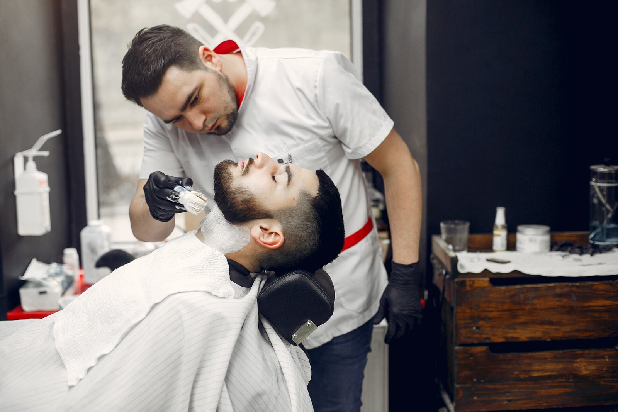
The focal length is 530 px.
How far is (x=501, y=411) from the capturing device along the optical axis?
1921 millimetres

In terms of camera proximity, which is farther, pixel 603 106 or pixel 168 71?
pixel 603 106

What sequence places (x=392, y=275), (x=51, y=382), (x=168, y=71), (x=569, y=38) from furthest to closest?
(x=569, y=38)
(x=392, y=275)
(x=168, y=71)
(x=51, y=382)

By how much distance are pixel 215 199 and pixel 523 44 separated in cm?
149

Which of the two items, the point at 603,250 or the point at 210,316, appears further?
the point at 603,250

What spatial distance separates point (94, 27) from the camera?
264 cm

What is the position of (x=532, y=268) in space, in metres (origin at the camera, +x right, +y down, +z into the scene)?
(0.78, 0.22, 1.84)

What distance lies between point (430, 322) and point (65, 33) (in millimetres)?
2218

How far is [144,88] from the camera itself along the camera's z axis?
4.58 ft

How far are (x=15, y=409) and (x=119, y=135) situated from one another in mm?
1854

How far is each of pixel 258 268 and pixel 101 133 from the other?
1713mm

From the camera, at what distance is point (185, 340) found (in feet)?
3.58

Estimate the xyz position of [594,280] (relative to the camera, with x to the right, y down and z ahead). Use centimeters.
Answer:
(101, 26, 187)

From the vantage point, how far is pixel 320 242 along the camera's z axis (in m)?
1.33

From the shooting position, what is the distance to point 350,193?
1.71 meters

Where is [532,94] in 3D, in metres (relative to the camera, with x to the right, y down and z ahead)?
(0.91, -0.45, 2.13)

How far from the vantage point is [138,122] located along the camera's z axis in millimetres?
2709

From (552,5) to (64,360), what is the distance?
211 centimetres

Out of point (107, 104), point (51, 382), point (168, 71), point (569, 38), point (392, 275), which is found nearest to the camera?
point (51, 382)

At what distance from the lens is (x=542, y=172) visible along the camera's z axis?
2174mm

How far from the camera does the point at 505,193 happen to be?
2186 millimetres

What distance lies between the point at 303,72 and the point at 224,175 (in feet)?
1.58
